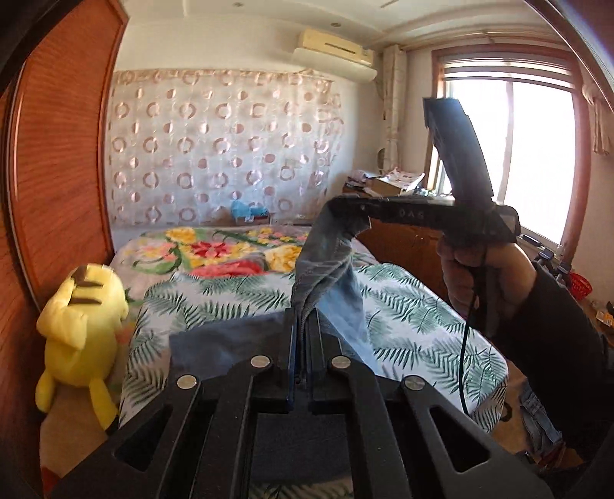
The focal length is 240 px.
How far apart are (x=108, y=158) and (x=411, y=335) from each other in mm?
2383

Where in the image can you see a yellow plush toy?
(82,318)

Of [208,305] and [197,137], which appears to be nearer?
[208,305]

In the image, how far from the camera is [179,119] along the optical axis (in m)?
1.56

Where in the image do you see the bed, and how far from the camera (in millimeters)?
(422, 318), 452 millimeters

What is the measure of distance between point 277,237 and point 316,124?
130.5cm

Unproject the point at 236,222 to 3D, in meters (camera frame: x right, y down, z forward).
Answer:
(-0.575, -0.309, 2.027)

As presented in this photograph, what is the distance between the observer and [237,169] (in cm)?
198.0

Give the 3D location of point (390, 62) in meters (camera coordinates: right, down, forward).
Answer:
(0.893, -1.944, 1.645)

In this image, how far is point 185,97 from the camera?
148.1cm

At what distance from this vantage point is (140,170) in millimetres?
1619

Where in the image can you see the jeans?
(326,268)

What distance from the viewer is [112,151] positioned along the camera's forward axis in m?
1.41

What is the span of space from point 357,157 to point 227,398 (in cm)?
258.9

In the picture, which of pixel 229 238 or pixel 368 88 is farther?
pixel 368 88

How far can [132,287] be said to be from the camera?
2.350ft

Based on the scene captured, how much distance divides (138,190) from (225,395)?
2.25m

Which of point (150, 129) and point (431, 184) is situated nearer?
point (150, 129)

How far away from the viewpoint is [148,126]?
57.68 inches

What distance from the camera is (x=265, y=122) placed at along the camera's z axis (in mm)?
1860
